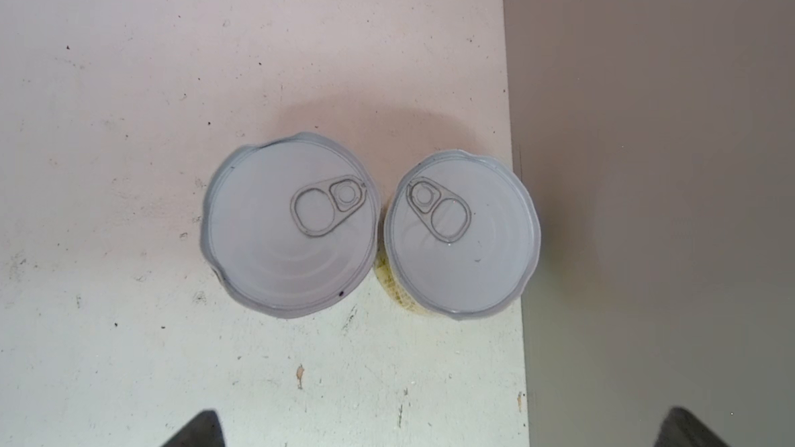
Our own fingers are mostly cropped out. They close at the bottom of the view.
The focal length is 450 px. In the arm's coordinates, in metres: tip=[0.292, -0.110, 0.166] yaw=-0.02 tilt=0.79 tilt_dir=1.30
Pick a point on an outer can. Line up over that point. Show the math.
Outer can: pixel (293, 203)
Going straight down, the gripper lands at: (359, 375)
Gap right in the picture ≈ -0.037 m
Gap up in the picture ≈ 0.070 m
Picture right, in the arm's axes = (cos(yaw), sin(yaw)) = (cos(-0.02), sin(-0.02)) = (1.000, -0.020)
Picture up, in the arm's axes = (-sin(yaw), cos(yaw)) = (0.020, 1.000)
Move = gap right × picture right + gap up × picture up = -0.037 × (1.000, -0.020) + 0.070 × (0.020, 1.000) = (-0.036, 0.071) m
Target = tip + move = (0.292, -0.110) + (-0.036, 0.071) = (0.256, -0.039) m
Length of the move = √((-0.036)² + 0.071²) = 0.080 m
Lined up already (within 0.02 m)? 0.080 ≥ 0.02, so no
